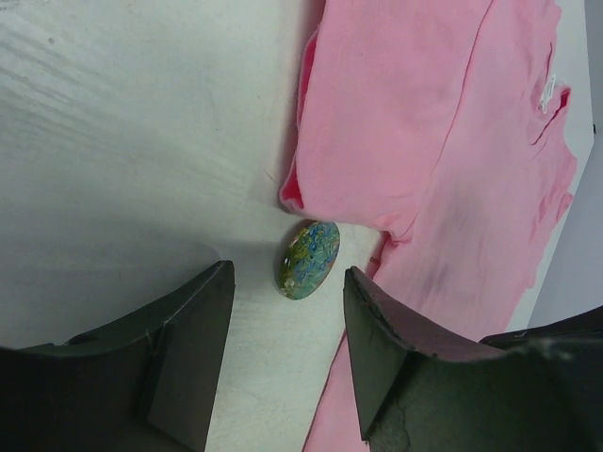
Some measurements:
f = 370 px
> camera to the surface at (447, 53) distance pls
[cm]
21.1 cm
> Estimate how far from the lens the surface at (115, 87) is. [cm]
10.3 cm
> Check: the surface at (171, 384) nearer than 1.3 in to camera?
no
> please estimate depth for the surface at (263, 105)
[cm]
14.1 cm
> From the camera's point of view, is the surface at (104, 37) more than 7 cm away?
yes
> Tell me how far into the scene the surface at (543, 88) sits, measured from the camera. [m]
0.376 m
